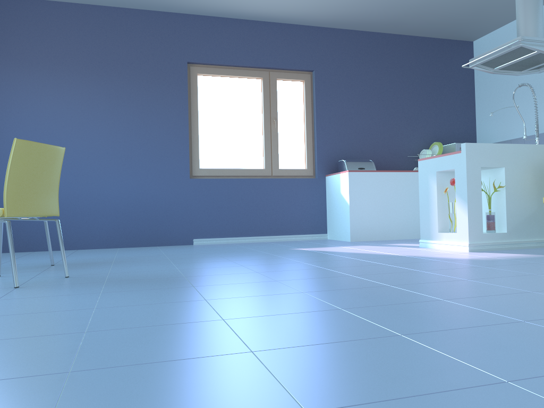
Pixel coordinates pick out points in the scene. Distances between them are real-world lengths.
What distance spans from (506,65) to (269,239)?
9.45ft

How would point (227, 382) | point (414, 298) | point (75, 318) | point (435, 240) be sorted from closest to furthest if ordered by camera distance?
point (227, 382), point (75, 318), point (414, 298), point (435, 240)

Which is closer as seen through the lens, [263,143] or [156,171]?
[156,171]

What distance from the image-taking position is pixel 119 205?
4.85 metres

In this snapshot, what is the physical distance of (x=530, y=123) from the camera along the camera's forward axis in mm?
5305

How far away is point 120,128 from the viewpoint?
192 inches

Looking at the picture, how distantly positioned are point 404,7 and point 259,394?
5123 mm

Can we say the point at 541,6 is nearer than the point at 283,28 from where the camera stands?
Yes

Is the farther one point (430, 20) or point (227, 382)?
point (430, 20)

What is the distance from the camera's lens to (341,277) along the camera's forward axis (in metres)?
2.29

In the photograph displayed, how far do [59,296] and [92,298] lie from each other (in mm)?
177

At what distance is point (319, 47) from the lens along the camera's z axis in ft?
18.2

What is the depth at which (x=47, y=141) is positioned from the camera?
467 centimetres

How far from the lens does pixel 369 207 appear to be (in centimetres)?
500

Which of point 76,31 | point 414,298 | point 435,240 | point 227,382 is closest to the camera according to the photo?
point 227,382

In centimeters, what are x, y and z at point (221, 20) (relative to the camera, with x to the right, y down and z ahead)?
(-55, -203, 521)

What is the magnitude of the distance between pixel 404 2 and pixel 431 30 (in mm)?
958

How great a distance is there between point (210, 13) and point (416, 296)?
4303mm

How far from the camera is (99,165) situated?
15.8 ft

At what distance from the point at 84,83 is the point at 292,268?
10.9ft

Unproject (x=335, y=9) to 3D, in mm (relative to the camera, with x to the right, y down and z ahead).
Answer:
(685, -2099, 5080)

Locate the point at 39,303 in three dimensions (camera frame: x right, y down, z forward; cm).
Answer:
(-87, 37, 177)

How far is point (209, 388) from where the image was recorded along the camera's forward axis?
86 centimetres
